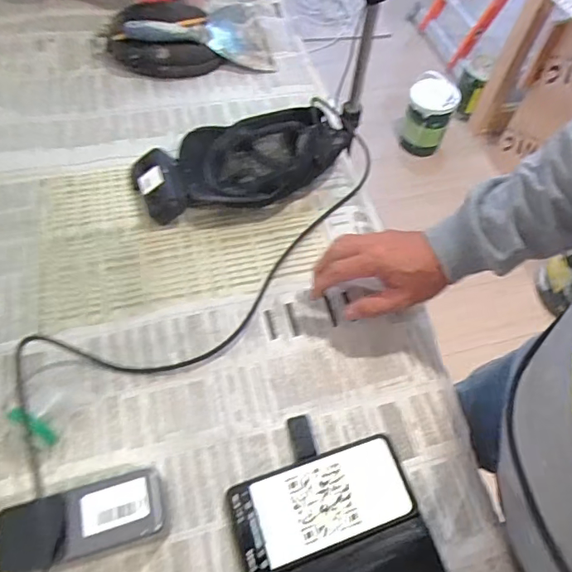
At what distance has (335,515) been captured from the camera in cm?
44.6

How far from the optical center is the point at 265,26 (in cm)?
83.0

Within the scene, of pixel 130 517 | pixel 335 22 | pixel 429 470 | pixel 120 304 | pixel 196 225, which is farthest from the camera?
pixel 335 22

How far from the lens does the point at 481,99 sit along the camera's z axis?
1.774 metres

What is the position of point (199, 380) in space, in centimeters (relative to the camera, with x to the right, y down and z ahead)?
(-9.2, 10.0, 51.7)

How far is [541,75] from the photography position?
5.062 ft

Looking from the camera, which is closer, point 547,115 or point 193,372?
point 193,372

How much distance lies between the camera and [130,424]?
0.494 meters

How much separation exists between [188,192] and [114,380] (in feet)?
0.814

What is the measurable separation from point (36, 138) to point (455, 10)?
2340mm

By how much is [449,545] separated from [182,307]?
14.18 inches

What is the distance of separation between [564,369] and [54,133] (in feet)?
2.276

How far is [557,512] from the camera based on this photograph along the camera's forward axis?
0.335 metres

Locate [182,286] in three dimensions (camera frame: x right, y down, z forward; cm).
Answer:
(-12.3, 0.0, 57.6)

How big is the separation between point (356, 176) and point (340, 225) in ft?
0.321

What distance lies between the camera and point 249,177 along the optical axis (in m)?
0.660

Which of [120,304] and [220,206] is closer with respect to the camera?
[120,304]

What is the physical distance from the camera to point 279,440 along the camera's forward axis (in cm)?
48.8

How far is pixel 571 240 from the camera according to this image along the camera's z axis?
16.92 inches

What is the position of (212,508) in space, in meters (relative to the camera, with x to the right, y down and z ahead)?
(-0.068, 0.207, 0.456)

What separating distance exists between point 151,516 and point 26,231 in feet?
1.262

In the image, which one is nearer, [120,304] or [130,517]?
[130,517]

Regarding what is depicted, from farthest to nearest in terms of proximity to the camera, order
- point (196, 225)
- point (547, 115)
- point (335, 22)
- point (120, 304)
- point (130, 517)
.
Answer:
point (335, 22)
point (547, 115)
point (196, 225)
point (120, 304)
point (130, 517)
